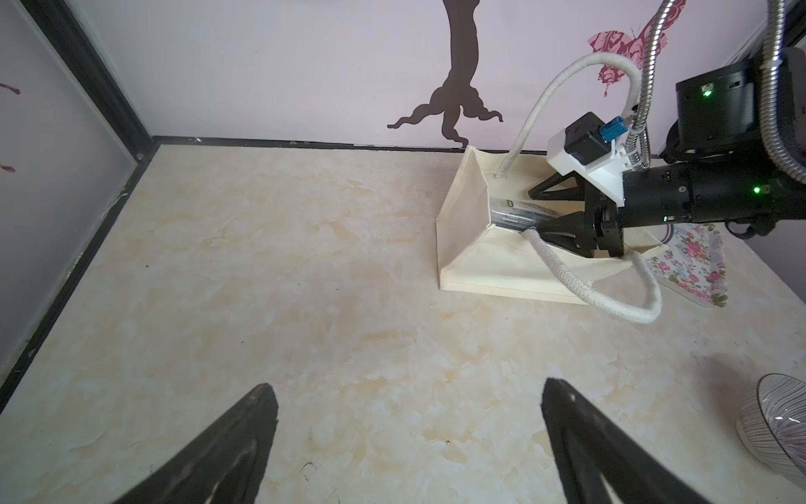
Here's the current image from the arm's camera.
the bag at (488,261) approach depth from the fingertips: 239 mm
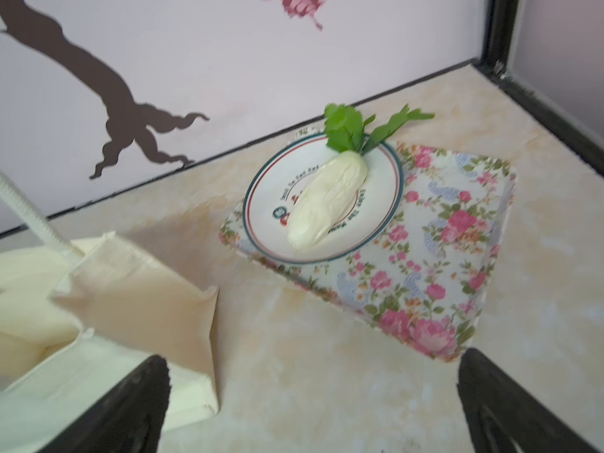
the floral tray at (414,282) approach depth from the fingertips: 161 mm
